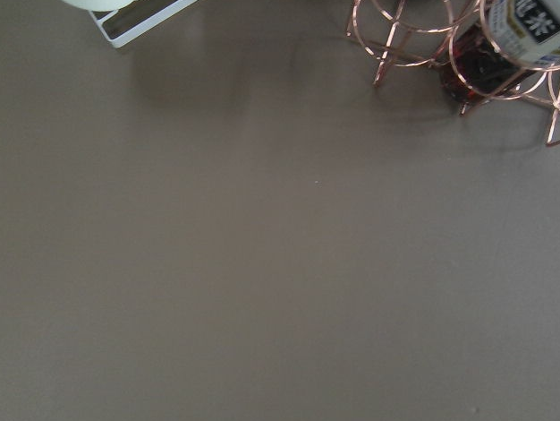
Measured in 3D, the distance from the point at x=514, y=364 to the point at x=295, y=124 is 30.9 centimeters.
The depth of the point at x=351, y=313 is 39.5 centimeters.
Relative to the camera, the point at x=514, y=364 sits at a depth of 39.1 centimeters.
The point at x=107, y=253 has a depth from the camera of 40.1 centimeters.
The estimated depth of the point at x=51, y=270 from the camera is 39.9 centimeters.
